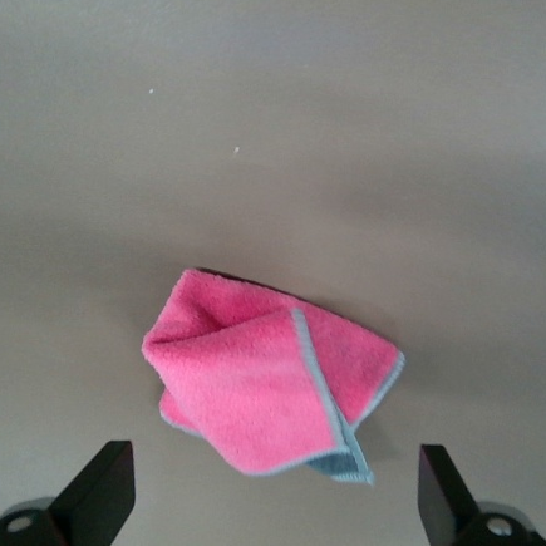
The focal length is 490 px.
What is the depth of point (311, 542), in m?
0.347
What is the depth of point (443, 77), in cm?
23.0
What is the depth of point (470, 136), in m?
0.240
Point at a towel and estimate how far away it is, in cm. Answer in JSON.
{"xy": [269, 375], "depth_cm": 24.6}
